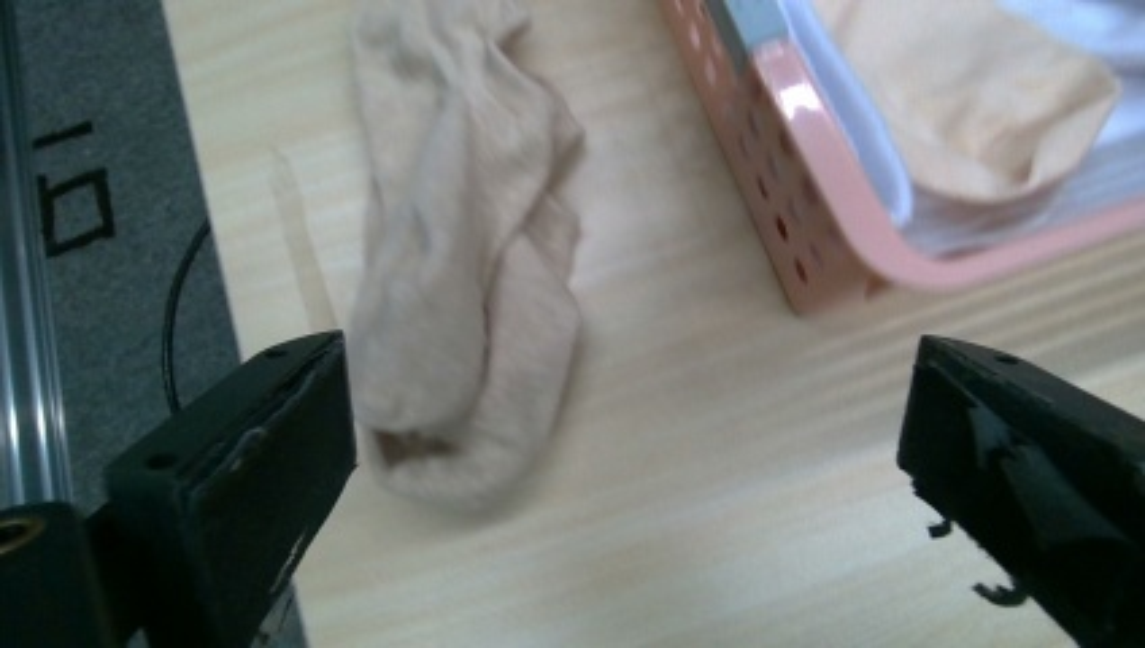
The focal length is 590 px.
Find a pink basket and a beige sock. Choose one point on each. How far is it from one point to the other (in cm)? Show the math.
Pink basket: pixel (822, 268), depth ≈ 16.9 cm
Beige sock: pixel (463, 319), depth ≈ 18.5 cm
Gap across the image ≈ 10.8 cm
Depth gap = 18.5 - 16.9 = 1.6 cm
Total distance = √(gap across the image² + depth gap²) = √(10.8² + 1.6²) = 10.9 cm
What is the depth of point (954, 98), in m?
0.193
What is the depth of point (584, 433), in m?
0.203
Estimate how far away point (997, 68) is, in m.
0.193
